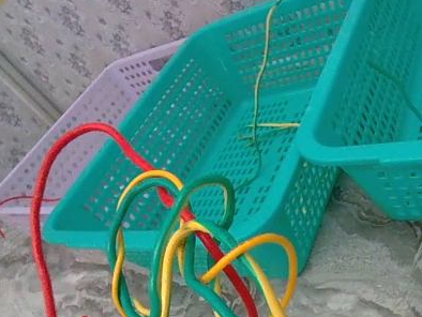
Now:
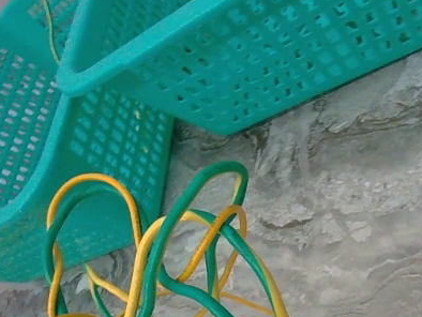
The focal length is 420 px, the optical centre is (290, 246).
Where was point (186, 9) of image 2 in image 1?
out of view
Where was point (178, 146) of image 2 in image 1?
[334, 204]
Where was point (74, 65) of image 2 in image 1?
[315, 136]
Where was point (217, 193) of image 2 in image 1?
[371, 265]
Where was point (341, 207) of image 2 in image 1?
out of view
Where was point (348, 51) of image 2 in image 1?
out of view
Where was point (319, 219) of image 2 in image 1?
out of view
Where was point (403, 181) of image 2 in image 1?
out of view
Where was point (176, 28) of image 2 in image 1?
out of view
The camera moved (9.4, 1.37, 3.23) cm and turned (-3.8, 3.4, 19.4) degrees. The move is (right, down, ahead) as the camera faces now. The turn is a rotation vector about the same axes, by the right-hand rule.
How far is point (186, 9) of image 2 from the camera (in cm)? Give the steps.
In image 1: out of view, so can't triangulate
Estimated depth ≈ 18.2 cm
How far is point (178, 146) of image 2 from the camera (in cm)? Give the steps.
In image 1: (334, 204)
Lens distortion: small
Without the rotation = (334, 204) rotated by (3.8, -3.4, -19.4) degrees = (288, 168)
Parallax in x = 288 − 178 = 110 px
Pixels from centre = 288 − 290 = -2 px
Depth = (focal length × move right − pixels from centre × move ahead) ÷ parallax = (420 × 9.4 − (-2) × 3.23) ÷ 110 = (3948 − (-6.46)) ÷ 110 = 3954.46 ÷ 110 = 35.9 cm
